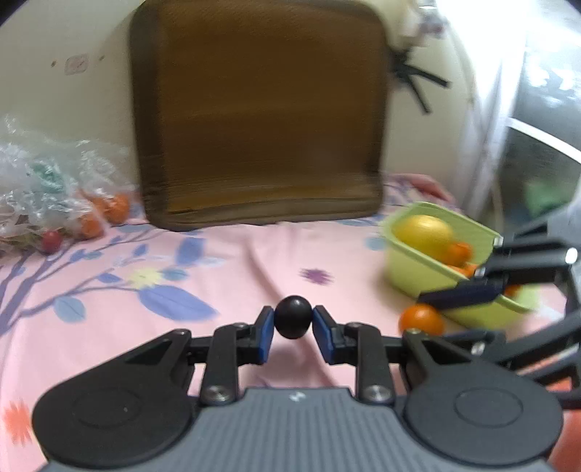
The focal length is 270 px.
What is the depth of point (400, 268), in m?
0.229
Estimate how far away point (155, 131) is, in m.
0.284
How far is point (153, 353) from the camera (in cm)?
7.8
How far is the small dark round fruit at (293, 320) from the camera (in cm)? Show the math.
Real size ≈ 2.6 cm
Edge pixels: (293, 295), (293, 339)
Size in pixels = 339 - 295 = 44 px
Depth = focal length × real size / size in pixels = 270 × 2.6 / 44 = 16.0 cm
